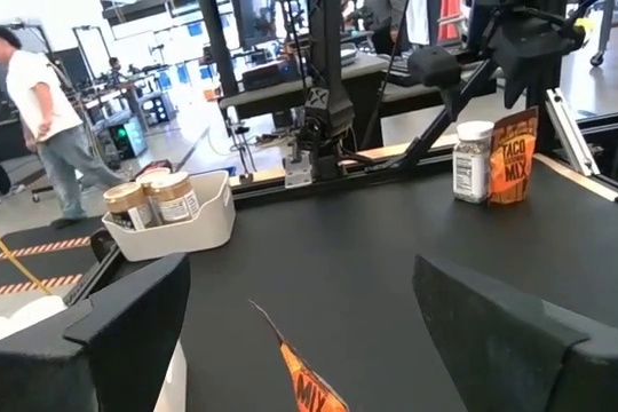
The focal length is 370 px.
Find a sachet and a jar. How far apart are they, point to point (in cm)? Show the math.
Sachet: pixel (515, 155), depth ≈ 48.0 cm
Jar: pixel (472, 160), depth ≈ 49.9 cm
Difference across the image ≈ 4.7 cm
Depth difference = 49.9 - 48.0 = 1.9 cm
Straight-line distance = √(difference across the image² + depth difference²) = √(4.7² + 1.9²) = 5.1 cm
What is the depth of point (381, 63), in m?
0.94
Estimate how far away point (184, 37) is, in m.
4.33
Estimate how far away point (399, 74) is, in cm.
98.8
